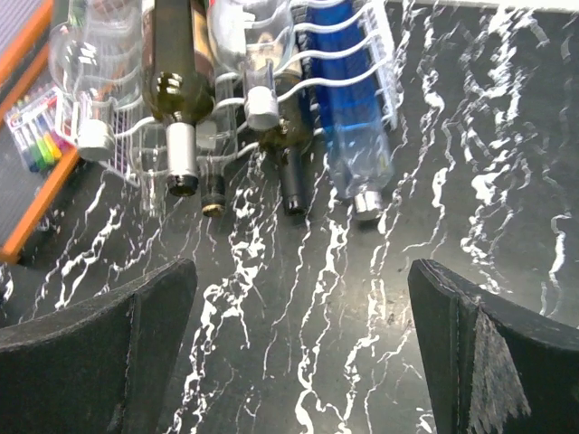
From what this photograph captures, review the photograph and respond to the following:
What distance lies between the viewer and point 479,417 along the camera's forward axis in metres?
0.083

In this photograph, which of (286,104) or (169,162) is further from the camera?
(286,104)

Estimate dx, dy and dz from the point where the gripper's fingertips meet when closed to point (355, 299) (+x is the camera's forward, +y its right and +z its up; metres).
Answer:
(0.298, 0.072, -0.076)

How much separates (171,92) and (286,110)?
0.442 feet

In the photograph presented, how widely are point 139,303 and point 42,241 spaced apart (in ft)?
1.871

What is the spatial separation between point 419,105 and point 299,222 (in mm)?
226

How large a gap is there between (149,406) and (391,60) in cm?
38.9

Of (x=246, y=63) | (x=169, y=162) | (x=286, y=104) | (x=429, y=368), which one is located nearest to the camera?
(x=429, y=368)

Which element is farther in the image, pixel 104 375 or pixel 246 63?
pixel 246 63

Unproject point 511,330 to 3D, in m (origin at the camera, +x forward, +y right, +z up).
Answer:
(0.073, 0.044, -0.022)

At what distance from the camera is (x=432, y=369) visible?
0.117 m

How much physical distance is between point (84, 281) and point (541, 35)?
703 mm

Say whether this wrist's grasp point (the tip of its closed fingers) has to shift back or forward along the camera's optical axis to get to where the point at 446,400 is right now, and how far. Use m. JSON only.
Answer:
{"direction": "back", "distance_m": 0.044}

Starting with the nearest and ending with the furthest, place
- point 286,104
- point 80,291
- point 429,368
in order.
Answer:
point 429,368 → point 286,104 → point 80,291

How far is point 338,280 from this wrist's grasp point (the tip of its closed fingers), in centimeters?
32.1

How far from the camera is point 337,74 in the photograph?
462 mm

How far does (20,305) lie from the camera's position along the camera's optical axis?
1.825 ft

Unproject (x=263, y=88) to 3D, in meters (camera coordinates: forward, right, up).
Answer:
(0.399, -0.025, 0.130)

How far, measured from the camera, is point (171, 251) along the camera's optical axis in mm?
528

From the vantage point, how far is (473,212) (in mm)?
448

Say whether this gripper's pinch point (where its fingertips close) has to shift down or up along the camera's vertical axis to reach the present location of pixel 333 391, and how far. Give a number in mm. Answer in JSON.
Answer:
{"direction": "down", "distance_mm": 170}

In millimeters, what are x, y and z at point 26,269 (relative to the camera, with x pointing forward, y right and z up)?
(574, -364, -74)

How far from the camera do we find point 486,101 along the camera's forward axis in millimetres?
493

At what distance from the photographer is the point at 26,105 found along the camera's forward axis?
640 mm

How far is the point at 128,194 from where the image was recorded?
1.895 ft

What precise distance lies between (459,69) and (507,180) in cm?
17.6

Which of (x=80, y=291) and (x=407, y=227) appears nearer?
(x=407, y=227)
